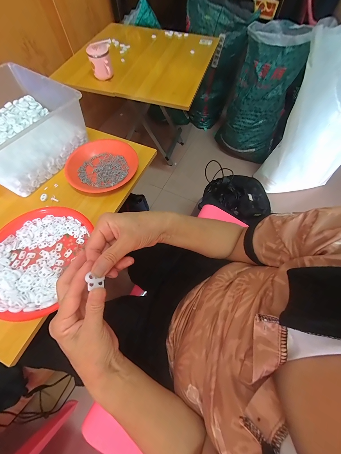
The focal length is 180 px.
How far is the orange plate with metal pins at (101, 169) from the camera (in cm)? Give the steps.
Opposite edges: (64, 166), (138, 166)
True size ≈ 21.0 cm
Size in pixels = 138 − 64 = 74 px
Distance = focal length × true size ÷ size in pixels = 180 × 21.0 ÷ 74 = 51.1 cm
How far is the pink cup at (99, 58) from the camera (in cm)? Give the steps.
Opposite edges: (97, 41), (102, 80)
True size ≈ 15.2 cm
Size in pixels = √((102 − 97)² + (80 − 41)²) = 39 px
Distance = focal length × true size ÷ size in pixels = 180 × 15.2 ÷ 39 = 70.2 cm
